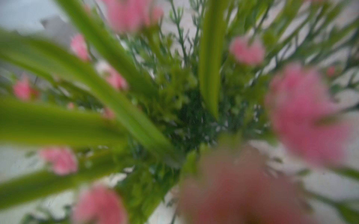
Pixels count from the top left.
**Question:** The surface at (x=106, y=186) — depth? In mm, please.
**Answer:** The camera is 48 mm from the surface at (x=106, y=186).

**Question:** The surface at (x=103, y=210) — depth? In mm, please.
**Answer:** The camera is 59 mm from the surface at (x=103, y=210).

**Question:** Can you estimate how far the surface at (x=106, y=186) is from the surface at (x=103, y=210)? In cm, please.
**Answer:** It comes to 2.2 cm.

